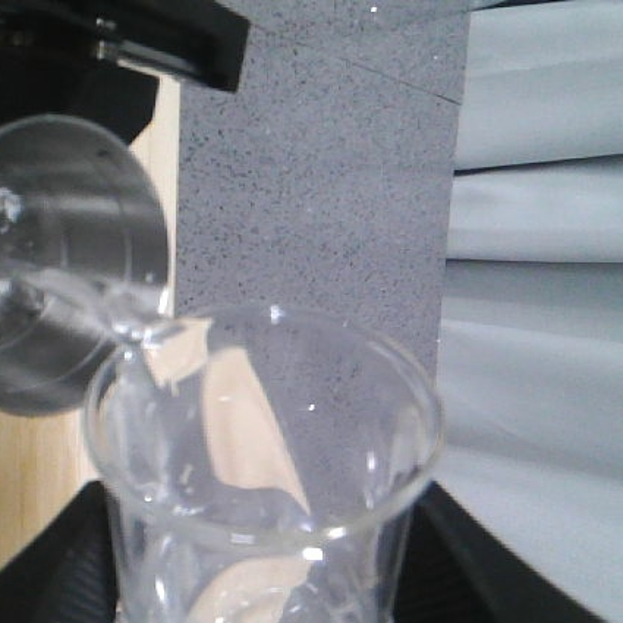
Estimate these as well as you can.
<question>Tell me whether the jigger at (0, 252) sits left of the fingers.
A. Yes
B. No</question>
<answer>A</answer>
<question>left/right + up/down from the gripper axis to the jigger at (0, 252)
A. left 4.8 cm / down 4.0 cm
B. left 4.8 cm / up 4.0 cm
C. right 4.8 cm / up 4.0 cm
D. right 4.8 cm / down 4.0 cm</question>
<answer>B</answer>
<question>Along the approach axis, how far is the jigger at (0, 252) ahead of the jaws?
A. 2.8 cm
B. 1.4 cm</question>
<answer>A</answer>
